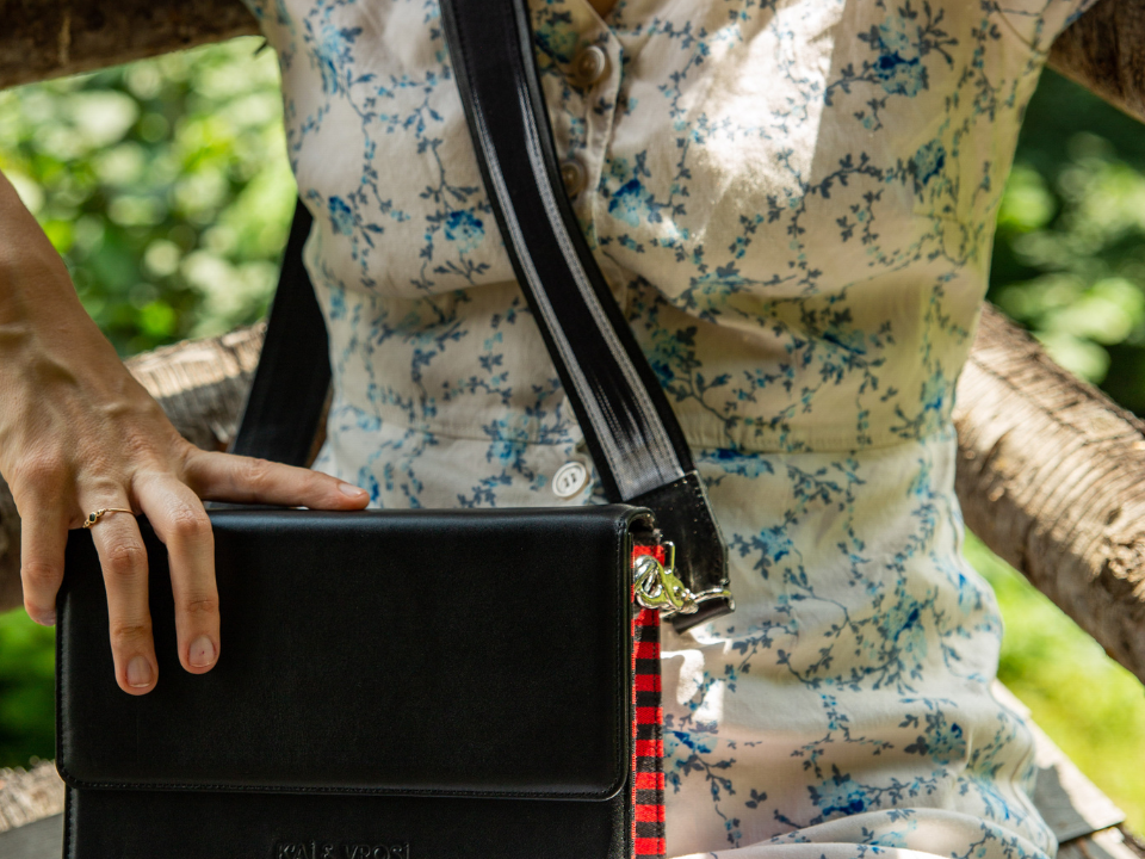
**Set the gripper width for the silver metal clasp seen at (669, 586): how wide is it in centimeters?**
2.6cm

**Depth of the black leather crossbody bag seen at (413, 612) from the viewer in centimeters?**
84.7cm

**In the actual world, the black leather crossbody bag seen at (413, 612) is how far from the bag flap seen at (372, 660) in centimeters?**
2.4cm

**Along whichever side is longest, how long is the silver metal clasp seen at (669, 586) in centimeters?**
4.2cm

**How long is the bag flap seen at (372, 660) in actual size in centimeters?**
21.8cm

**Need depth of the black shoulder strap seen at (523, 216) from the camera. (in centimeters)**
92.4cm

